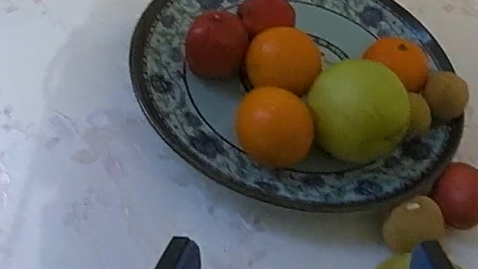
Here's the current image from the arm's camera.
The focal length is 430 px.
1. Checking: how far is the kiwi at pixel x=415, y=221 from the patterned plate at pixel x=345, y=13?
My estimate is 0.150 m.
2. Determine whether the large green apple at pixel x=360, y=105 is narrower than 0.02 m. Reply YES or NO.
NO
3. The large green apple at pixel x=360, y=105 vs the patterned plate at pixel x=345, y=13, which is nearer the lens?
The closer one is the large green apple.
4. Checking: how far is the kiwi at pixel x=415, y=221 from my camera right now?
Its depth is about 0.169 m.
